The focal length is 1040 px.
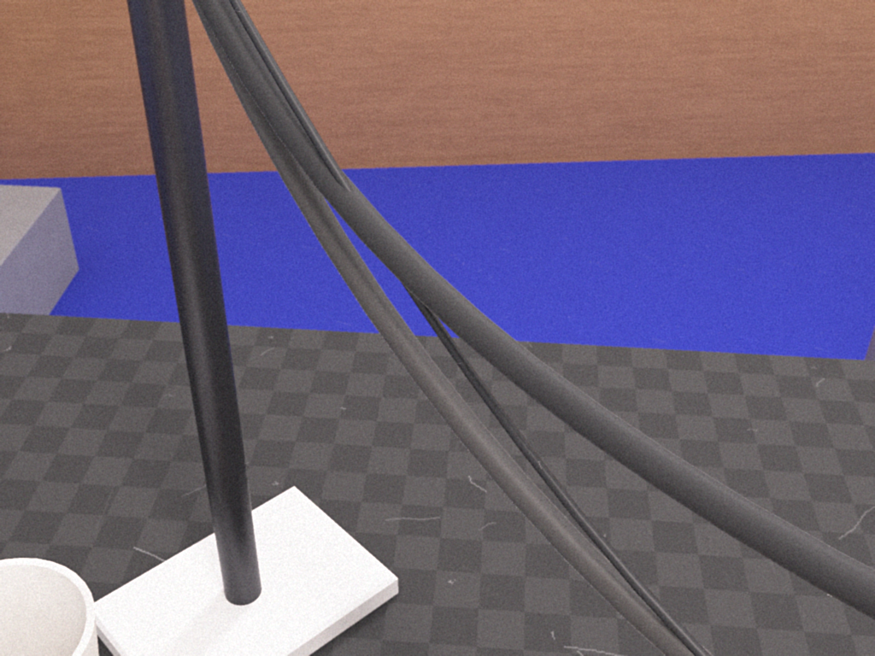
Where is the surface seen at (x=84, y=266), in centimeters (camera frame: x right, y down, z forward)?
(-85.1, -14.9, 251.2)

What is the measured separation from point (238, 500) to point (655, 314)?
199.0cm

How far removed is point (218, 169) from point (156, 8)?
2638 mm

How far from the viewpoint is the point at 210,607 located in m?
0.51

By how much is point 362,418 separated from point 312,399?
3.8 cm

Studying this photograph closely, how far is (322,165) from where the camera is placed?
30.7 centimetres

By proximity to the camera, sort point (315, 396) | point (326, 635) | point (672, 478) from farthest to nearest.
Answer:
1. point (315, 396)
2. point (326, 635)
3. point (672, 478)

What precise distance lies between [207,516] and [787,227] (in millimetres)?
2383

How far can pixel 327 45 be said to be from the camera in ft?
8.94

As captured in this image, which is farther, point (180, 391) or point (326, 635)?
point (180, 391)

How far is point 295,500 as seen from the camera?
0.57 m

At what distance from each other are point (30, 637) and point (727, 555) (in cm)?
35.1

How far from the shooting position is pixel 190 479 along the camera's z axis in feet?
1.99

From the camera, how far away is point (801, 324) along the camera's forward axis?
2348mm

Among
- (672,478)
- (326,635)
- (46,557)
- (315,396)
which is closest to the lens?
(672,478)

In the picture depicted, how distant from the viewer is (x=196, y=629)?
50.1 cm

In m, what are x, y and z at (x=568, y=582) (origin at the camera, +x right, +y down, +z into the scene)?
(0.069, 0.133, 0.546)

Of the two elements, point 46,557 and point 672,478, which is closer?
point 672,478

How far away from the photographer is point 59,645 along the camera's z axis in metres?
0.45

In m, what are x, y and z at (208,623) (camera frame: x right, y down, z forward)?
(-0.111, 0.143, 0.504)

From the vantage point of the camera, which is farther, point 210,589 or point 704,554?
point 704,554

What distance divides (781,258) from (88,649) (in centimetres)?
240.4

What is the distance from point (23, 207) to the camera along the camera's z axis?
228.4cm
